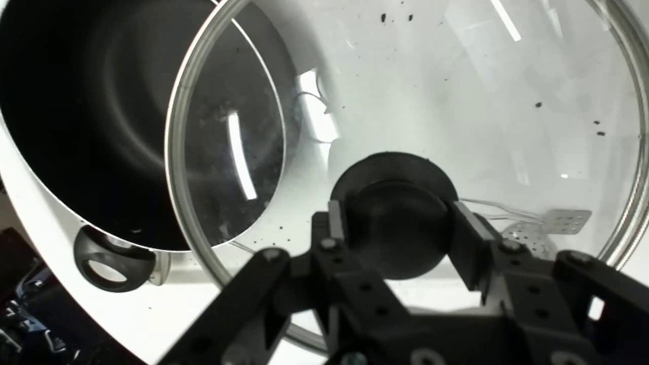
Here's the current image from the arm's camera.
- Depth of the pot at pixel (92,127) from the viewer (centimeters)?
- 40.0 centimeters
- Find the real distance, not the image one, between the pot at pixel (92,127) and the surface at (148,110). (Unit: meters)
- 0.061 meters
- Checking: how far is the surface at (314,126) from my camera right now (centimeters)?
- 38.1 centimeters
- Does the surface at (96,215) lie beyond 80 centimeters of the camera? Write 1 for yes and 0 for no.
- 0
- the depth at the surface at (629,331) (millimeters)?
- 100 millimeters
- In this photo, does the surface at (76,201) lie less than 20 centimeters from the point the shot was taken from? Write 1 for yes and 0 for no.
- 0
